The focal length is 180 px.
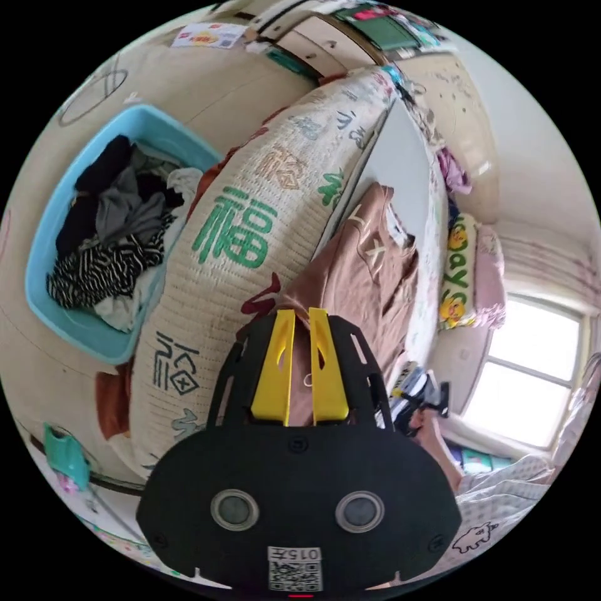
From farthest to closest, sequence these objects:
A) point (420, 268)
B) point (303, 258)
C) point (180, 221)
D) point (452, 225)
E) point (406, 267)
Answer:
point (452, 225) > point (420, 268) > point (406, 267) > point (180, 221) > point (303, 258)

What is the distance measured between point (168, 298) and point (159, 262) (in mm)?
247

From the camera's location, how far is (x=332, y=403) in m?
0.064

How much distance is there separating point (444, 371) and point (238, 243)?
6.442 ft

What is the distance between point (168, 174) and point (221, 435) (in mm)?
581

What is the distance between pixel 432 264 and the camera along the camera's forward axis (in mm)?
771

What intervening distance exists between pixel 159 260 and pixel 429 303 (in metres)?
1.148

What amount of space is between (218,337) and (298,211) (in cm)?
20.4

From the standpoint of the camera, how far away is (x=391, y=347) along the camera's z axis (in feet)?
1.583

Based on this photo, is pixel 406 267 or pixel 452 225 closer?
pixel 406 267

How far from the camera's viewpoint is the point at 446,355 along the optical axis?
1340mm

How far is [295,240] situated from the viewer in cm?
24.2

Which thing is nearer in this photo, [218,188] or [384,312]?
[218,188]

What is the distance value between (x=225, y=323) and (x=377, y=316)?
31.2 cm

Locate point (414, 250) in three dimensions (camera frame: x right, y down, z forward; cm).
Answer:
(34.4, -17.2, 45.9)

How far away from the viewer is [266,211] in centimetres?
20.7

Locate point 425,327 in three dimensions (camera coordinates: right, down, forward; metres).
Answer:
(0.708, 0.116, 0.865)

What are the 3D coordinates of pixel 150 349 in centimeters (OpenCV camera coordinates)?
(-18.7, 5.2, 16.4)

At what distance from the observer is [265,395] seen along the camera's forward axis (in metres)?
0.067

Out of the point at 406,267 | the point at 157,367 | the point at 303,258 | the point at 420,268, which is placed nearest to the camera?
the point at 157,367

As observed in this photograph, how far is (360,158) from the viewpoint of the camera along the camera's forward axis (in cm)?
29.3

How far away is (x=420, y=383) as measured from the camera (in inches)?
29.80

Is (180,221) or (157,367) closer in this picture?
(157,367)
